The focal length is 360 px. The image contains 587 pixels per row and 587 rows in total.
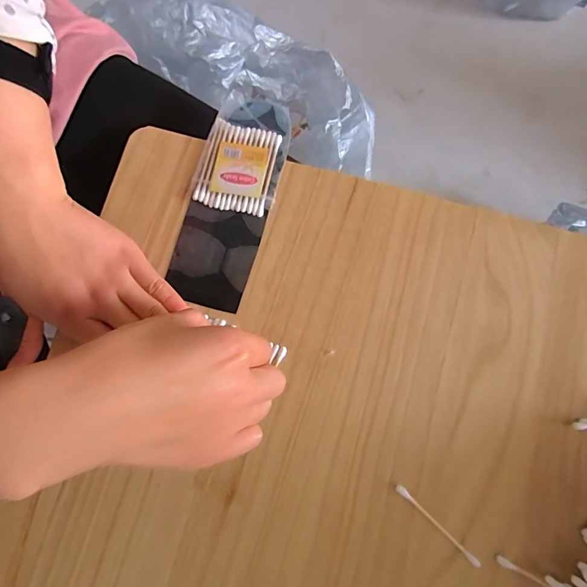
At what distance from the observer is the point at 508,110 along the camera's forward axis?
0.882 meters

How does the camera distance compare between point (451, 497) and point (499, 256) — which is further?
point (499, 256)

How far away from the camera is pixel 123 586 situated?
0.237 metres

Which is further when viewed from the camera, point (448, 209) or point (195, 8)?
point (195, 8)

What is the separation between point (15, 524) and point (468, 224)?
38.7 centimetres

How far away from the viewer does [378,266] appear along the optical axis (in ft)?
0.902

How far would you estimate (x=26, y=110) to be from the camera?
0.214 m

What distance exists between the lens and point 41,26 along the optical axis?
21.4 cm

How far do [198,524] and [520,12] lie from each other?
4.197 feet

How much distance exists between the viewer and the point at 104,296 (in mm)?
246

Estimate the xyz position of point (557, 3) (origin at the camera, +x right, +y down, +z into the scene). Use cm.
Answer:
(63.4, -69.8, 86.4)

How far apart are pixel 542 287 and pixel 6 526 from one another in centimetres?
41.4

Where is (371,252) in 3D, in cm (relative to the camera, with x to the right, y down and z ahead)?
(6.0, -3.1, 27.7)

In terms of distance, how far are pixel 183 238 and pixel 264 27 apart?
0.540 metres

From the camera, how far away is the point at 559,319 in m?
0.267

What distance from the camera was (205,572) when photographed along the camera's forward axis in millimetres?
240

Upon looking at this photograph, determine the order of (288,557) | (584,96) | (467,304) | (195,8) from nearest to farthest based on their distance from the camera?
(288,557)
(467,304)
(195,8)
(584,96)

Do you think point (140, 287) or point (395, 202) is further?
point (395, 202)

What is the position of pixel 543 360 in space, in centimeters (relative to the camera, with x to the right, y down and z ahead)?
(18.4, 5.0, 26.5)

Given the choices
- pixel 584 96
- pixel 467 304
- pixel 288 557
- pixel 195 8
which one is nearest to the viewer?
pixel 288 557

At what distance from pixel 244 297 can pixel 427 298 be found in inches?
5.43

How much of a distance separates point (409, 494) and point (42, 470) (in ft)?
0.711

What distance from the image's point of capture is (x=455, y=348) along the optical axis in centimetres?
26.4
